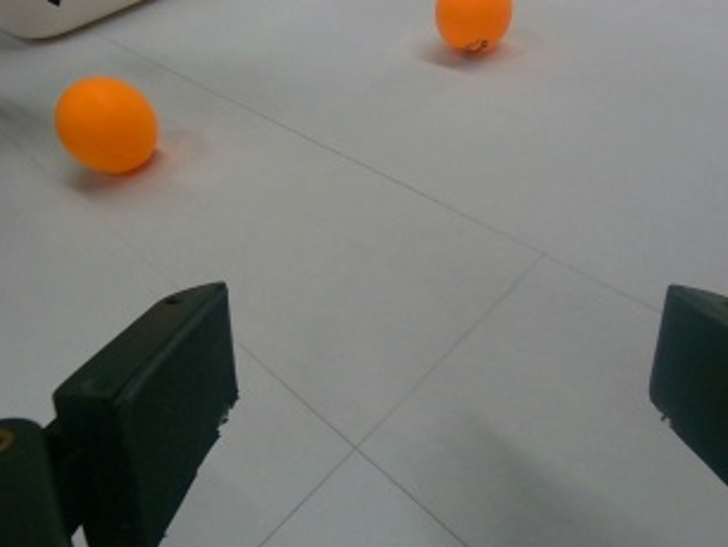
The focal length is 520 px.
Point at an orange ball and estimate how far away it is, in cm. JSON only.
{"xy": [105, 117], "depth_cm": 20.9}
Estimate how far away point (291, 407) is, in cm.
14.9
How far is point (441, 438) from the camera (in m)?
0.139
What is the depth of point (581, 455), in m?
0.133
